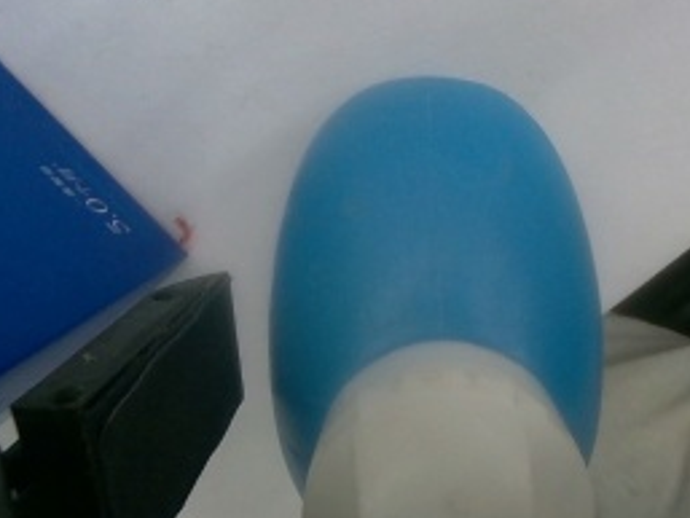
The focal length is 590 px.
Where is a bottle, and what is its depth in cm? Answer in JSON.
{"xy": [436, 248], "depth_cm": 7.9}
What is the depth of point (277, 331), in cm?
7.3
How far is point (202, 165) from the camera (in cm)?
23.6
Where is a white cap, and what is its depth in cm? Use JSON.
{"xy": [449, 462], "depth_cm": 5.9}
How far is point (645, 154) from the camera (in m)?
0.241
